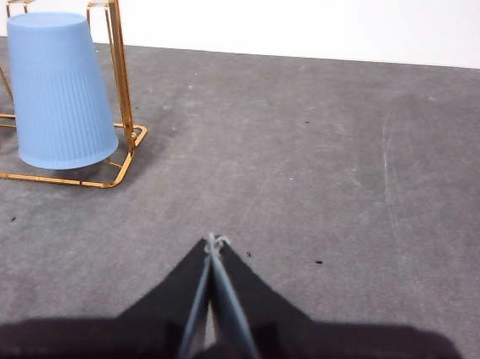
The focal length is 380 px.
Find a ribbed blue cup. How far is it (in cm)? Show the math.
Pixel: (64, 117)
Endpoints: (53, 12), (70, 167)
Apparent size = √((70 - 53)² + (167 - 12)²) = 156 px
Actual size ≈ 11.9 cm
Depth = focal length · actual size / apparent size = 380 · 11.9 / 156 = 29.0 cm
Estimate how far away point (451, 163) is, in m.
0.411
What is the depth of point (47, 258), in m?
0.283
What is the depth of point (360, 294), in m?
0.266
